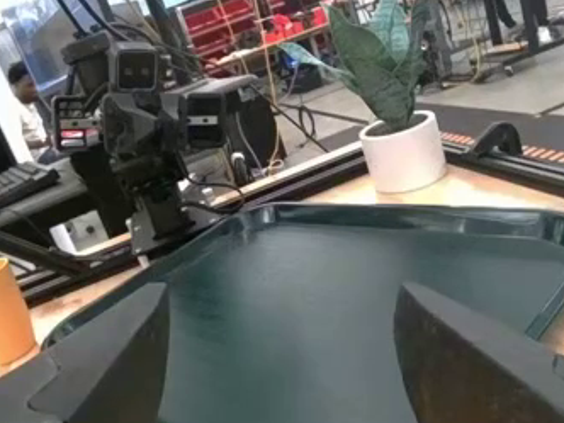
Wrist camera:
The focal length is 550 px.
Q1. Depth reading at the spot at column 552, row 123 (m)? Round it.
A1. 3.4 m

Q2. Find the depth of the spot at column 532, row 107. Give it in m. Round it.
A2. 3.6 m

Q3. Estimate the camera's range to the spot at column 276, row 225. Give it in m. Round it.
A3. 0.7 m

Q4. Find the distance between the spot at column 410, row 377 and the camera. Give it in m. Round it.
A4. 0.1 m

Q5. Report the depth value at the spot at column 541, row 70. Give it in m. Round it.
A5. 4.2 m

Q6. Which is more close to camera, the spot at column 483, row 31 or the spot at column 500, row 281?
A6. the spot at column 500, row 281

